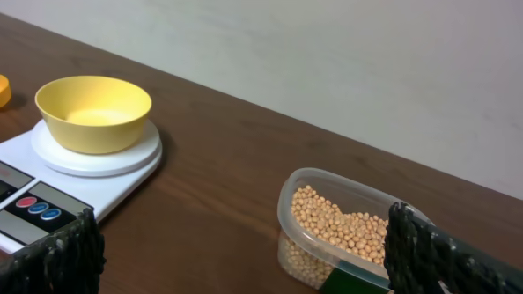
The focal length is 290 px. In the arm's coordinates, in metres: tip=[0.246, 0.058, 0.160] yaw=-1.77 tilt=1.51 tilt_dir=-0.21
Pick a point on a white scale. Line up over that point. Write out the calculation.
White scale: pixel (12, 183)
Where the gripper would land: below the picture
Offset right in the picture ≈ -0.195 m
Offset up in the picture ≈ 0.152 m
Picture right, in the arm's axes = (cos(yaw), sin(yaw)) = (cos(-1.77), sin(-1.77)) = (-0.198, -0.980)
Picture up, in the arm's axes = (-sin(yaw), cos(yaw)) = (0.980, -0.198)
Move = offset right · picture right + offset up · picture up = -0.195 · (-0.198, -0.980) + 0.152 · (0.980, -0.198) = (0.188, 0.161) m
Goal = tip + move = (0.246, 0.058) + (0.188, 0.161) = (0.434, 0.219) m
Distance to move = √(0.188² + 0.161²) = 0.248 m
Already lined up (within 0.02 m)? 0.248 ≥ 0.02, so no
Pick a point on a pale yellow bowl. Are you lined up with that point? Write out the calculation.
Pale yellow bowl: pixel (94, 113)
Where the gripper would land: below the picture
Offset right in the picture ≈ -0.163 m
Offset up in the picture ≈ 0.258 m
Picture right, in the arm's axes = (cos(yaw), sin(yaw)) = (cos(-1.77), sin(-1.77)) = (-0.198, -0.980)
Picture up, in the arm's axes = (-sin(yaw), cos(yaw)) = (0.980, -0.198)
Move = offset right · picture right + offset up · picture up = -0.163 · (-0.198, -0.980) + 0.258 · (0.980, -0.198) = (0.285, 0.109) m
Goal = tip + move = (0.246, 0.058) + (0.285, 0.109) = (0.531, 0.167) m
Distance to move = √(0.285² + 0.109²) = 0.305 m
Lined up (within 0.02 m)? 0.305 ≥ 0.02, so no
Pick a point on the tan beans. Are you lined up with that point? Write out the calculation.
Tan beans: pixel (338, 227)
Where the gripper would land: below the picture
Offset right in the picture ≈ 0.118 m
Offset up in the picture ≈ 0.131 m
Picture right, in the arm's axes = (cos(yaw), sin(yaw)) = (cos(-1.77), sin(-1.77)) = (-0.198, -0.980)
Picture up, in the arm's axes = (-sin(yaw), cos(yaw)) = (0.980, -0.198)
Move = offset right · picture right + offset up · picture up = 0.118 · (-0.198, -0.980) + 0.131 · (0.980, -0.198) = (0.105, -0.142) m
Goal = tip + move = (0.246, 0.058) + (0.105, -0.142) = (0.351, -0.084) m
Distance to move = √(0.105² + (-0.142)²) = 0.177 m
Lined up (within 0.02 m)? 0.177 ≥ 0.02, so no
